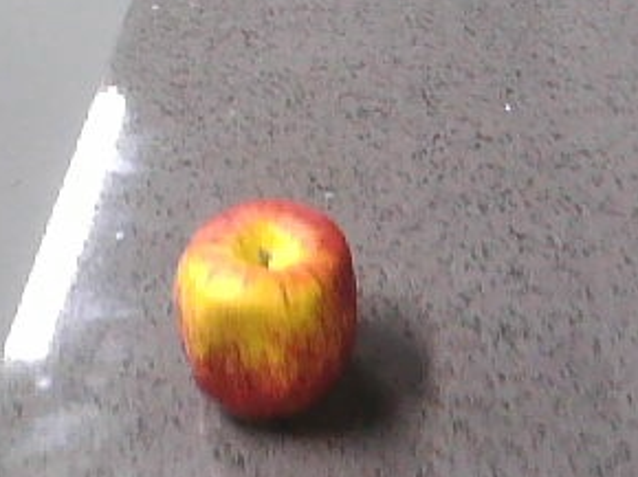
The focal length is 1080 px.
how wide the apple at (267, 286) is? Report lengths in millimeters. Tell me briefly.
The width of the apple at (267, 286) is 64 millimeters.

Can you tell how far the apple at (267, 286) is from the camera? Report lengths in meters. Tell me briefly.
In camera coordinates, the apple at (267, 286) has a depth of 0.373 meters.

